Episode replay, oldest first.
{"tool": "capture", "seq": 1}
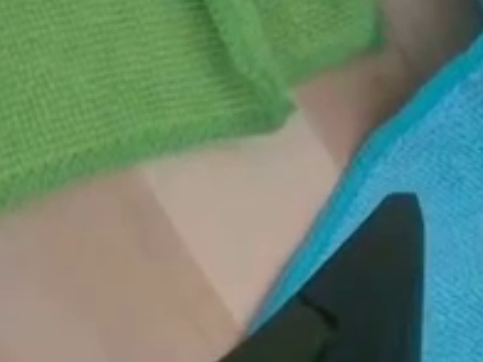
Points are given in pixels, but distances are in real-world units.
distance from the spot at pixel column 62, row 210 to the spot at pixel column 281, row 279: 0.055 m
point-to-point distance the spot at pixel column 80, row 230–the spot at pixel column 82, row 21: 0.047 m
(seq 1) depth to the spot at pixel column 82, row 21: 0.188 m
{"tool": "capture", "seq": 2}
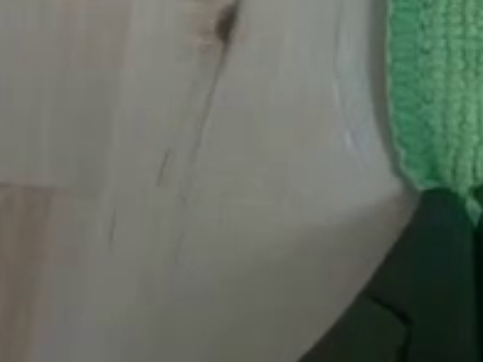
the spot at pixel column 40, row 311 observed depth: 0.104 m
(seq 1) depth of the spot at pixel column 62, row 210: 0.189 m
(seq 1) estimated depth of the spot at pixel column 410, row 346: 0.074 m
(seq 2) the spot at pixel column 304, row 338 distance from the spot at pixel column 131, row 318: 0.021 m
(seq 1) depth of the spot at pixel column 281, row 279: 0.204 m
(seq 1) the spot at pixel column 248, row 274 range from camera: 0.203 m
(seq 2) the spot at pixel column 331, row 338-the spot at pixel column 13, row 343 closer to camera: the spot at pixel column 331, row 338
